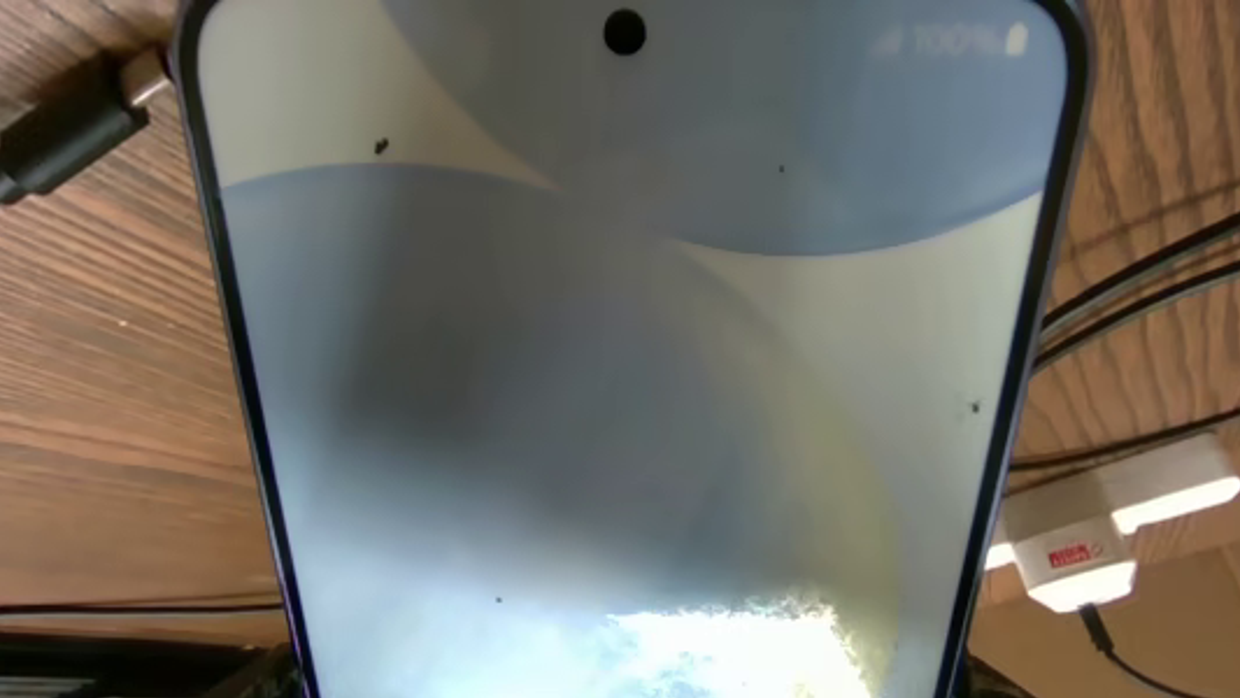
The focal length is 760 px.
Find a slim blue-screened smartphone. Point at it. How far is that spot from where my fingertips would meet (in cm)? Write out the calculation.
Where the fingertips would meet: pixel (632, 688), depth ≈ 9.5 cm
Slim blue-screened smartphone: pixel (638, 466), depth ≈ 7.2 cm
Ahead = object depth - fingertip depth = 7.2 - 9.5 = -2.3 cm
Right of the fingertips ≈ 0.1 cm
Down from the fingertips ≈ -2.9 cm
Straight-line distance = √(ahead² + right² + down²) = √((-2.3)² + 0.1² + (-2.9)²) = 3.7 cm
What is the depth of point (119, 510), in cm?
23.8
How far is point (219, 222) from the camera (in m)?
0.066
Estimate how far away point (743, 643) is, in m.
0.079
